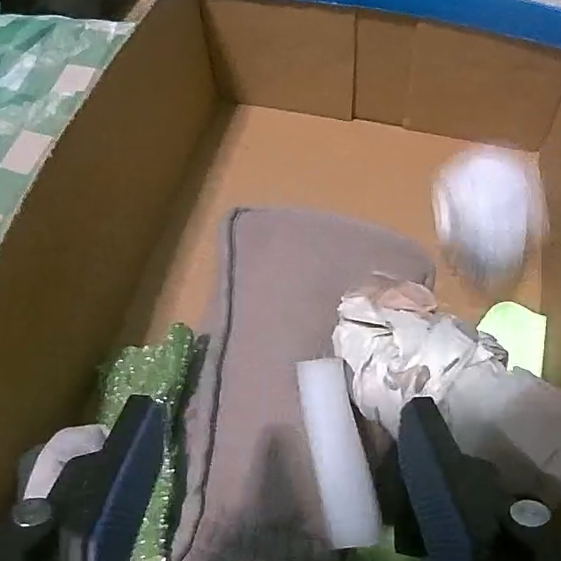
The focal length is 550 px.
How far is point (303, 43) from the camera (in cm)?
30.1
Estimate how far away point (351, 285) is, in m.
0.251
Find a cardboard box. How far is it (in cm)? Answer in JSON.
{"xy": [292, 85], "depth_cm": 33.1}
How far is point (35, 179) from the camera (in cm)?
19.0
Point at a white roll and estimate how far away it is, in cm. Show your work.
Position in the image: (337, 451)
Opposite edges: (311, 458), (363, 447)
Size in pixels = sqrt((363 - 311)**2 + (458 - 447)**2) = 53 px
True size ~ 1.8 cm
Depth = focal length * true size / size in pixels = 550 * 1.8 / 53 = 18.7 cm
